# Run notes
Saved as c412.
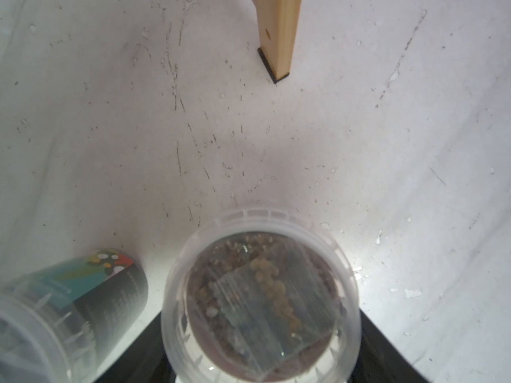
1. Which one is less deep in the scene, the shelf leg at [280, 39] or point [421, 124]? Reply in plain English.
Should be the shelf leg at [280, 39].
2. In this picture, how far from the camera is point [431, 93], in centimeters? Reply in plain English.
11.9 centimeters or so.
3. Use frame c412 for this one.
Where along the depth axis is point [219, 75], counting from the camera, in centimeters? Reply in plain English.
I'd say 13.0 centimeters.
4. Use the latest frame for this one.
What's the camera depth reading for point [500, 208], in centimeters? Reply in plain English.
12.2 centimeters.
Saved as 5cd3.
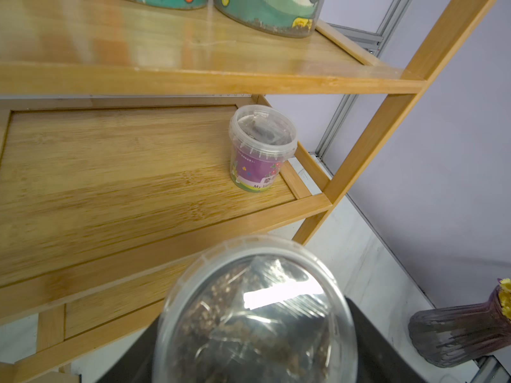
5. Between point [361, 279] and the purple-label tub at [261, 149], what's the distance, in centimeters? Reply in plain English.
Close to 53.1 centimeters.
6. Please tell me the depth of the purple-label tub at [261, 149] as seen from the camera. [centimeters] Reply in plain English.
Its depth is about 19.5 centimeters.
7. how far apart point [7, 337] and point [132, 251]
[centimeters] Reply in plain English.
It's about 39.9 centimeters.
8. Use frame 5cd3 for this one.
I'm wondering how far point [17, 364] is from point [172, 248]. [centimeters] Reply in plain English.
20.5 centimeters
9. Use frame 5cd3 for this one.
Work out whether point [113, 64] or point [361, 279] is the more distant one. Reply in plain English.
Looks like point [361, 279].
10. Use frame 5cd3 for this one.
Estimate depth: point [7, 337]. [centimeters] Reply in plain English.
The depth is 36.2 centimeters.
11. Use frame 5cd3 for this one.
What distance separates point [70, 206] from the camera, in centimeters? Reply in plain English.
Roughly 18.8 centimeters.
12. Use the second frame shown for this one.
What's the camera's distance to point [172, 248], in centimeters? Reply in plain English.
Close to 18.2 centimeters.
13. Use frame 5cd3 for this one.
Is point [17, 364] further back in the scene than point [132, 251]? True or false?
true
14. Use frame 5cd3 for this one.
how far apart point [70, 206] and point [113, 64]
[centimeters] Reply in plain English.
I'd say 16.9 centimeters.
